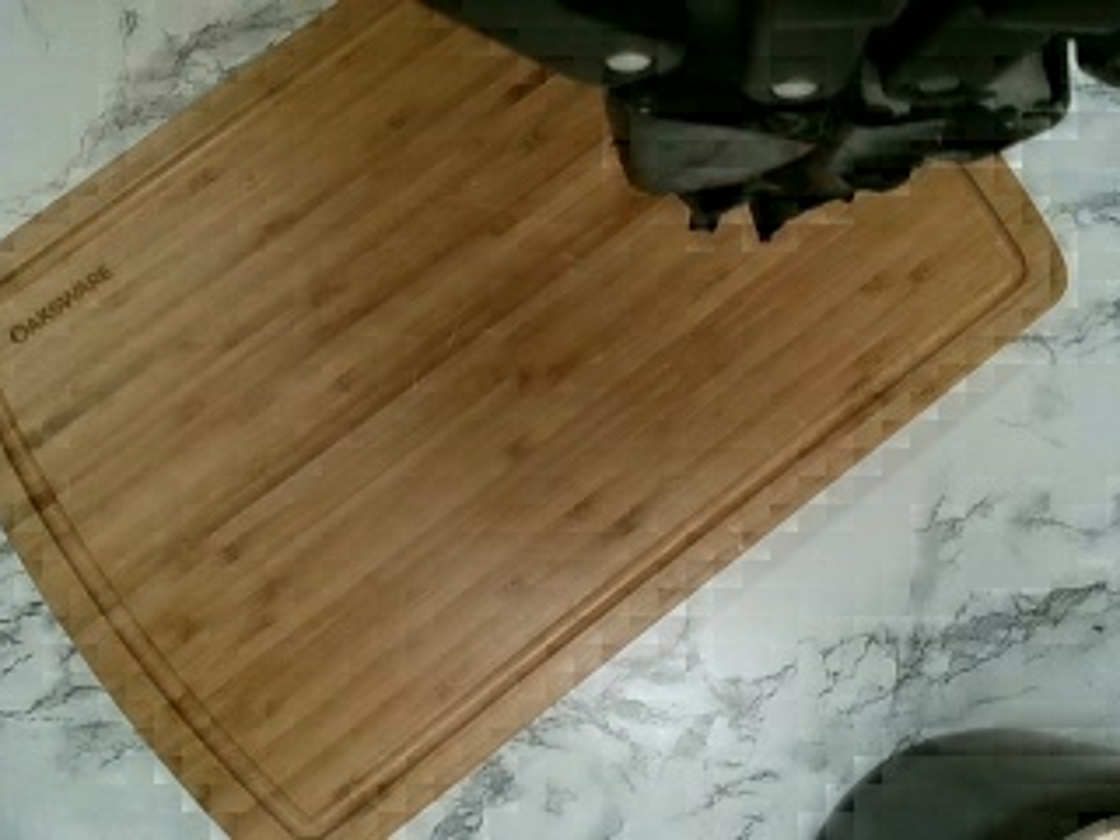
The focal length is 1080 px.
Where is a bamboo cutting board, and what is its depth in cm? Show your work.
Position in the image: (453, 439)
Edges: (266, 55), (685, 594)
Apparent size = √((685 − 266)² + (594 − 55)²) = 683 px
True size ≈ 29.4 cm
Distance = focal length × true size / apparent size = 1080 × 29.4 / 683 = 46.5 cm
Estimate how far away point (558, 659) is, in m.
0.426
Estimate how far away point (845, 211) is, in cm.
44.9
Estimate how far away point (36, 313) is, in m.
0.462
